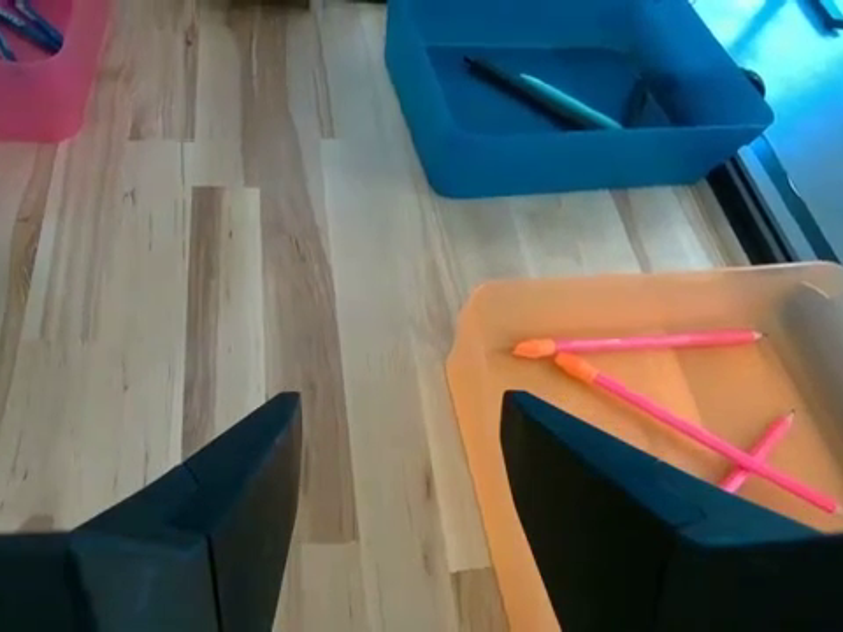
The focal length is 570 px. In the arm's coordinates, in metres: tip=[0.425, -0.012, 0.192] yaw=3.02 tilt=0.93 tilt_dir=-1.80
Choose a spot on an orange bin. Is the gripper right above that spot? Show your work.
Orange bin: at (822, 369)
Where the gripper would land: (318, 570)
Error right in the image ≈ 0.320 m
Error up in the image ≈ 0.125 m
Image right, in the arm's axes = (cos(yaw), sin(yaw)) = (cos(3.02), sin(3.02)) = (-0.993, 0.121)
Image up, in the arm's axes = (-sin(yaw), cos(yaw)) = (-0.121, -0.993)
Move = error right × image right + error up × image up = 0.320 × (-0.993, 0.121) + 0.125 × (-0.121, -0.993) = (-0.333, -0.085) m
New position = tip + move = (0.425, -0.012) + (-0.333, -0.085) = (0.092, -0.097) m
Length of the move = √((-0.333)² + (-0.085)²) = 0.344 m
Lined up (within 0.02 m)? 0.344 ≥ 0.02, so no
